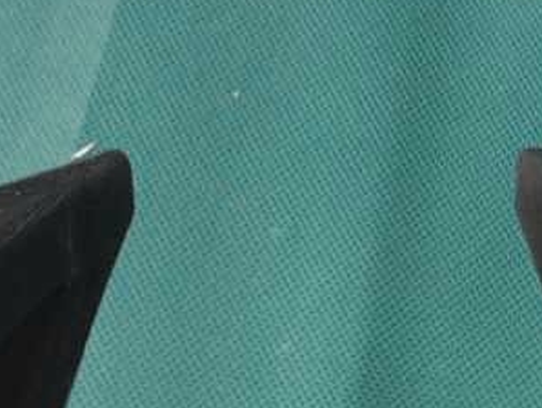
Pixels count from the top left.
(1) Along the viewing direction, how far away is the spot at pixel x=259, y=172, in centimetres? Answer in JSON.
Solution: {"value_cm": 24.4}
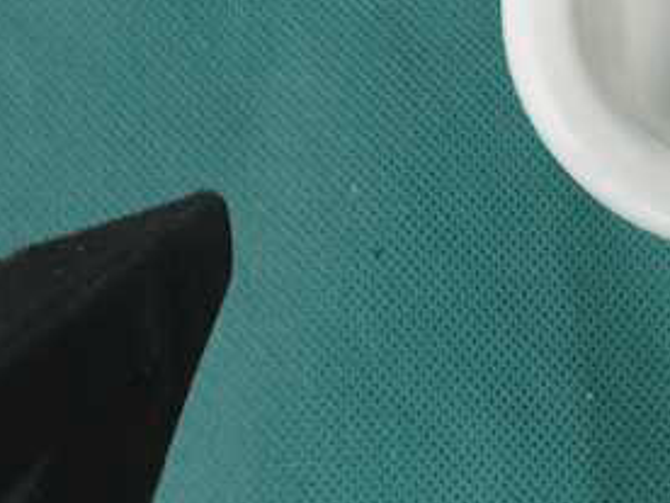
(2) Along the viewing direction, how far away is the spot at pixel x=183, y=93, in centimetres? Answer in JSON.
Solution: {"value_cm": 24.7}
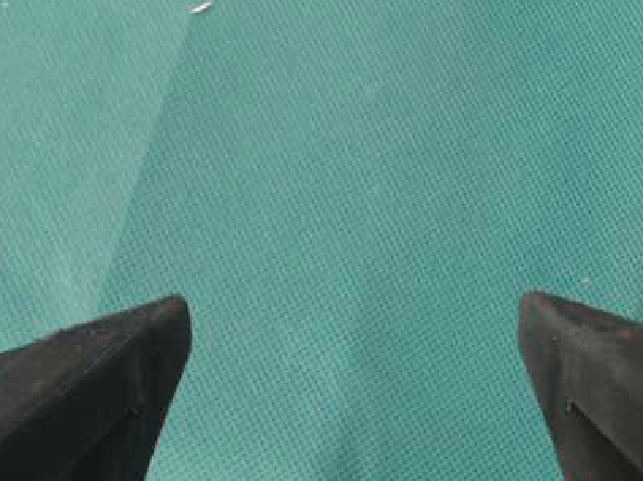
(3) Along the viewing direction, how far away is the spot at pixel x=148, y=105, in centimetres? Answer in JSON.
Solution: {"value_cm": 22.7}
